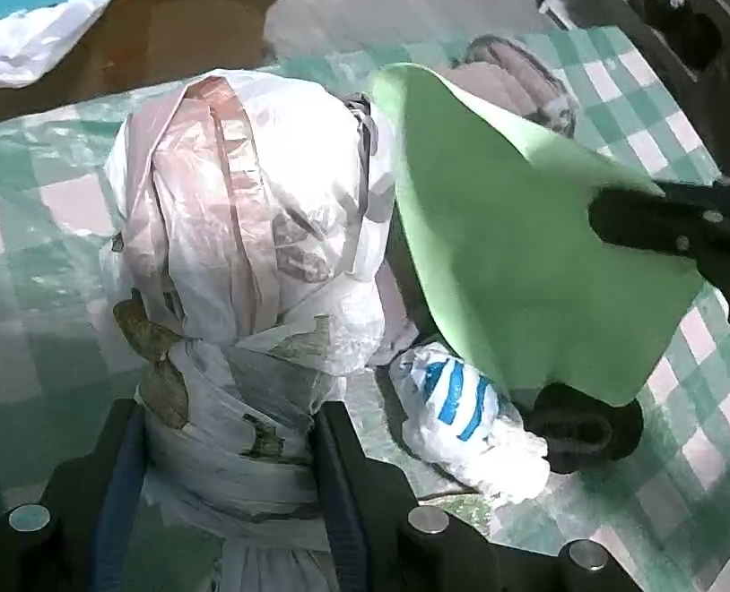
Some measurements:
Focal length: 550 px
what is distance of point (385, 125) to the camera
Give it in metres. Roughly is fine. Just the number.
0.12
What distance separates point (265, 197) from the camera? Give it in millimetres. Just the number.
106
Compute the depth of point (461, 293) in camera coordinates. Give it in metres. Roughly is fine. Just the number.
0.22
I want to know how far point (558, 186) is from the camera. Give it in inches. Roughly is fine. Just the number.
7
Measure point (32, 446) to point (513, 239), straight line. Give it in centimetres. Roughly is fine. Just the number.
20
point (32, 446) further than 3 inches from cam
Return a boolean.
true
